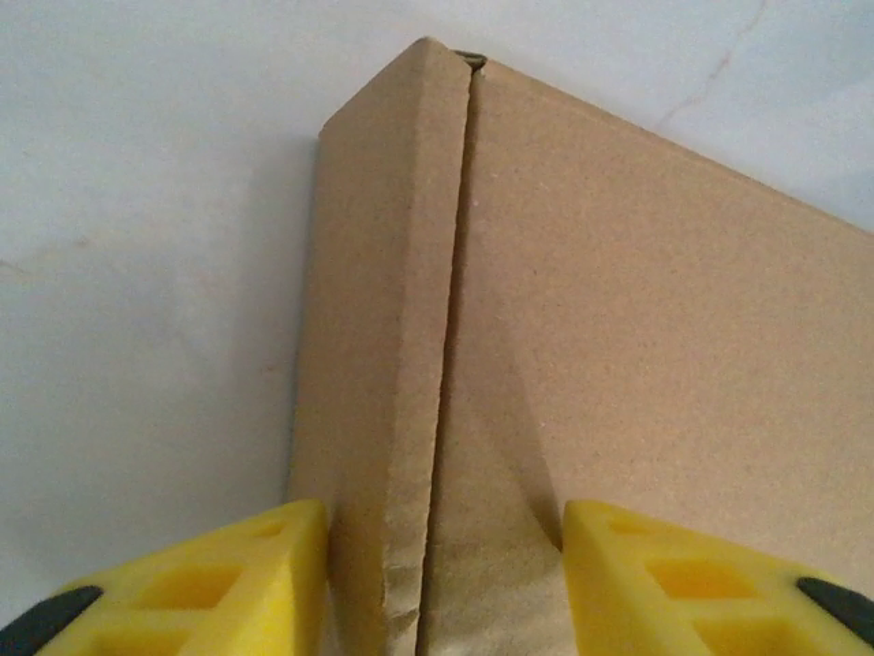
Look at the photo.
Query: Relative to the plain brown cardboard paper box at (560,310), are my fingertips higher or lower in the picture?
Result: In the picture, the fingertips appear lower than the plain brown cardboard paper box at (560,310).
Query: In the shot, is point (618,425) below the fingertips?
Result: No.
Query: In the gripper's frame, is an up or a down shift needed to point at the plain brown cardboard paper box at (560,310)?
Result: Shift up.
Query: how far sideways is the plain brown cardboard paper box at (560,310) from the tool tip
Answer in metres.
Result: Approximately 0.020 metres to the right.
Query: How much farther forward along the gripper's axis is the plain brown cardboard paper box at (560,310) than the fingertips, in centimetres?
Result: 1.6 centimetres in the pointing direction.
